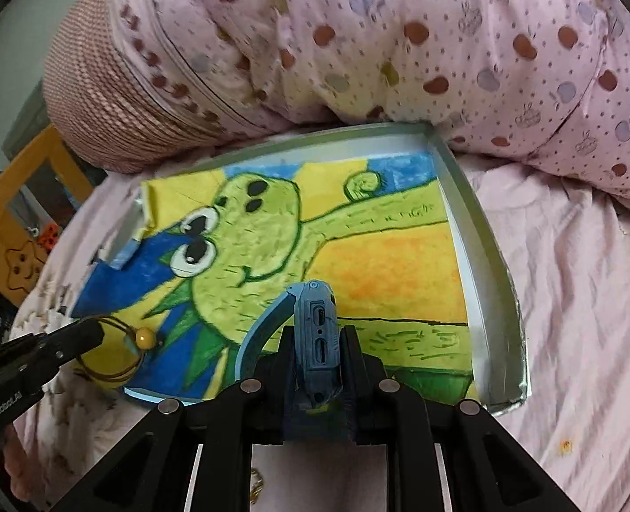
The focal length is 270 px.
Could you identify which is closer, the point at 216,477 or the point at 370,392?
the point at 216,477

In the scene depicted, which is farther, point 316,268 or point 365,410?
point 316,268

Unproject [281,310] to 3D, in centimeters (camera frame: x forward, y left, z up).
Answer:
(12.2, 1.6, -2.5)

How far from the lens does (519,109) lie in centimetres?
14.0

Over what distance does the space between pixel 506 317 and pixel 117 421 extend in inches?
12.11

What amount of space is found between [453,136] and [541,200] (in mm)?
107

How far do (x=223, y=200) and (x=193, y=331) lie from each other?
14.2 centimetres

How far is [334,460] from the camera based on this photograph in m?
0.122

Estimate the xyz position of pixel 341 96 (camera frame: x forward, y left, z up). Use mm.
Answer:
(203, -23, 138)

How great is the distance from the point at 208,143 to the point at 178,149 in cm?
4.9

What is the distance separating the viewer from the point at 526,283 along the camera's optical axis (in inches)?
6.05

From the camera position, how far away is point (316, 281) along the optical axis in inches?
4.75

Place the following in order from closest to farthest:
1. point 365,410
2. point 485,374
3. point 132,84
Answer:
point 365,410, point 485,374, point 132,84

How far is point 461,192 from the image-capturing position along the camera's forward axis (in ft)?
0.595

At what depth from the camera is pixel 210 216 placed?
26.7cm

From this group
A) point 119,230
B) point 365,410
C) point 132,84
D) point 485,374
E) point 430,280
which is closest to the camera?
point 365,410

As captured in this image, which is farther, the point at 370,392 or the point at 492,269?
the point at 492,269

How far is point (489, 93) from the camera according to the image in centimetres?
14.2

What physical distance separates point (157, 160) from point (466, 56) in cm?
43.7

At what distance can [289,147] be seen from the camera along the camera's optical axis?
0.849ft

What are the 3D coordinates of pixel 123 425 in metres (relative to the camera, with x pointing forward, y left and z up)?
(0.153, 0.165, -0.143)

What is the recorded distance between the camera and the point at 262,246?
0.740 feet
